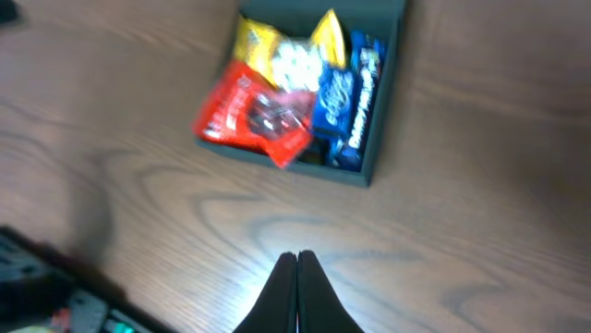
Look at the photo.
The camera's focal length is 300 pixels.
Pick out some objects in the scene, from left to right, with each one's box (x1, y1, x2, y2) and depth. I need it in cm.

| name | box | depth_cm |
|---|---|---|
| black plastic tray | [0, 227, 174, 333] | 39.5 |
| red snack packet | [193, 60, 315, 168] | 34.1 |
| yellow snack packet | [234, 9, 346, 92] | 36.1 |
| blue snack packet | [312, 66, 356, 140] | 30.8 |
| blue snack packet | [329, 31, 386, 171] | 32.4 |

